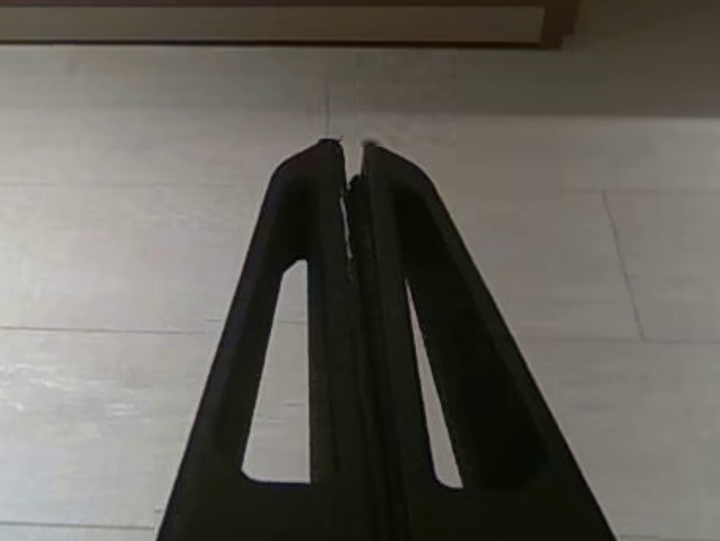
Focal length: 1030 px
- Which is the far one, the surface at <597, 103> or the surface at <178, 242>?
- the surface at <597, 103>
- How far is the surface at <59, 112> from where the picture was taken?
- 1151 mm
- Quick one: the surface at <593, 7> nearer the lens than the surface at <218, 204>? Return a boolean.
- false
